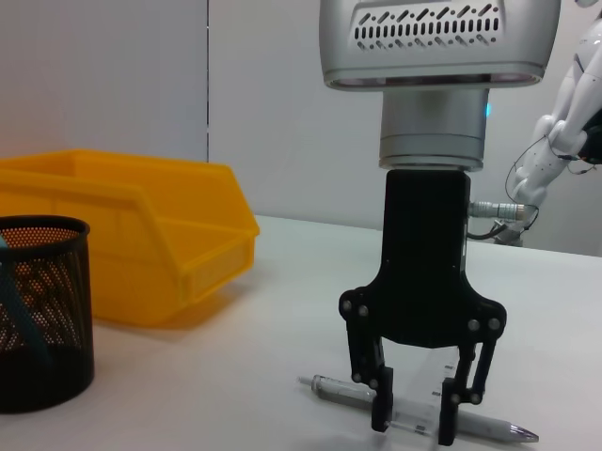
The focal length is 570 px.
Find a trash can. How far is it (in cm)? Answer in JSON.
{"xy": [47, 357], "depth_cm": 35.3}
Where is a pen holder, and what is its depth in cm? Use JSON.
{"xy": [42, 320], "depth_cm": 34.7}
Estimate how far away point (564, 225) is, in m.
2.43
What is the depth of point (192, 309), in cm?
51.6
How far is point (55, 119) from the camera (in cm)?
58.4
